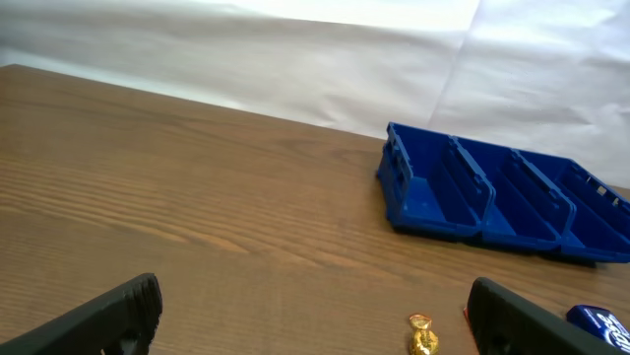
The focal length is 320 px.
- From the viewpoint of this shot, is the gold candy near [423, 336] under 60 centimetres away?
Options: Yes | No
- Yes
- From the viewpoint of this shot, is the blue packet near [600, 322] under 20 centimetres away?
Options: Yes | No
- No
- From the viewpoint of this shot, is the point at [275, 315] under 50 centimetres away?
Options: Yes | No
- Yes
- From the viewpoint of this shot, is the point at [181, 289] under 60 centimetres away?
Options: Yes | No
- Yes
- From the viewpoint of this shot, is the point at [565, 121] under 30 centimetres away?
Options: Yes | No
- No
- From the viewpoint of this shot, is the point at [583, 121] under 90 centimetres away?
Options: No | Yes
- Yes
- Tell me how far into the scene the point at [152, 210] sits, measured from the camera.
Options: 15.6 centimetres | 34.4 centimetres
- 34.4 centimetres
